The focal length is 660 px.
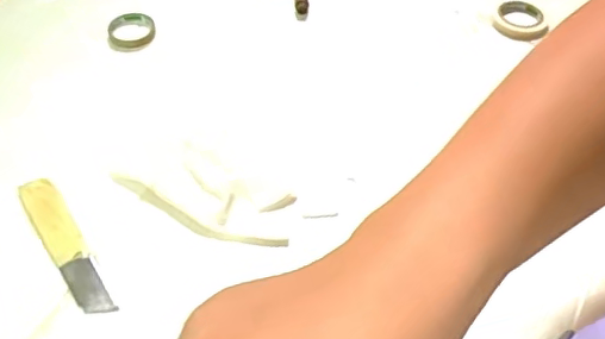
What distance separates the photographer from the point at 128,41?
480 millimetres

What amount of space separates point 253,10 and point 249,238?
0.769 feet

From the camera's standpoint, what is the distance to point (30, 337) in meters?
0.349

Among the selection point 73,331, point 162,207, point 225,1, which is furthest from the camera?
point 225,1

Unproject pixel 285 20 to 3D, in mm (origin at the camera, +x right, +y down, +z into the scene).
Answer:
(-14, -123, 546)

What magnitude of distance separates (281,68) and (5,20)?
0.713 feet

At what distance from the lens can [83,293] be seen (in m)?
0.354

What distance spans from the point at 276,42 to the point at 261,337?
38.0 centimetres

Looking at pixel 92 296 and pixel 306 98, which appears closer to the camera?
pixel 92 296

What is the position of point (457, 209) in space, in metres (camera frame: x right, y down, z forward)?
(0.052, 0.014, 0.222)

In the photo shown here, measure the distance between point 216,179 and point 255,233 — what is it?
44 mm

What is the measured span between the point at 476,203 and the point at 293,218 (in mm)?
179

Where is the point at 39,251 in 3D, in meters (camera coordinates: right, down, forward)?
(-0.144, 0.045, 0.363)

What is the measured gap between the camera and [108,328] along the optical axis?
343 mm

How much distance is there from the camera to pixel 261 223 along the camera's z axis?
1.254 feet

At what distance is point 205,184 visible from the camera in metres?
0.397

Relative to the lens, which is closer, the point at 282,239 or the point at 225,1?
the point at 282,239

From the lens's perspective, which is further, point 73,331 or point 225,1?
point 225,1

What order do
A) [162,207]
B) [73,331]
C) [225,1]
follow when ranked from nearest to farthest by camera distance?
[73,331] → [162,207] → [225,1]

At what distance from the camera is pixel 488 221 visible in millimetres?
215

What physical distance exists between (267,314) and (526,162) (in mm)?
104

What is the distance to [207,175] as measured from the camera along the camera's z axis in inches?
15.74

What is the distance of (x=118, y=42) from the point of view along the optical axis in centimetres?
47.9
